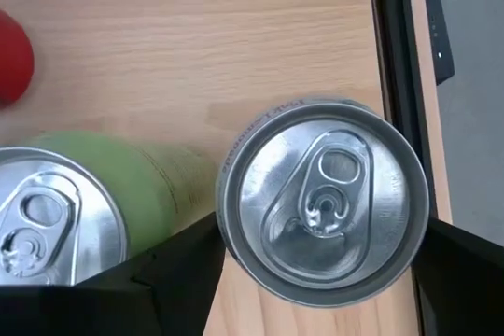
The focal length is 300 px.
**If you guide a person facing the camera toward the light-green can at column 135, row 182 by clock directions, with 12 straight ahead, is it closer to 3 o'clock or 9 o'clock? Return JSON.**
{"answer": "3 o'clock"}

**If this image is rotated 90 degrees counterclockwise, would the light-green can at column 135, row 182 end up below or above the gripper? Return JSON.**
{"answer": "below"}

